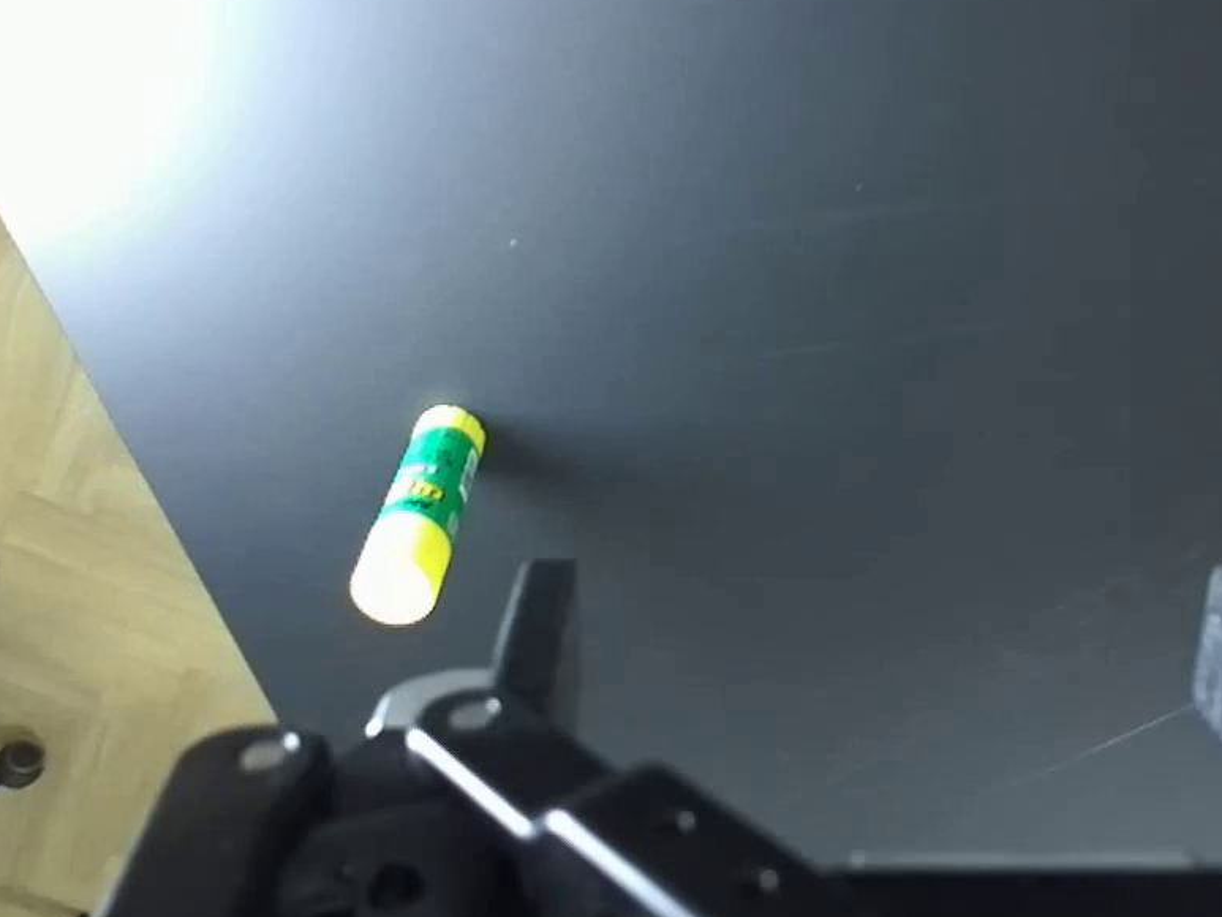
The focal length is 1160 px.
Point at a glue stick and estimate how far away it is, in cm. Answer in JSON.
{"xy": [403, 558], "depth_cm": 41.7}
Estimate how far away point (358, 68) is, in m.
0.432
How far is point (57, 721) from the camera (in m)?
1.652
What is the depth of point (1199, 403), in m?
0.502
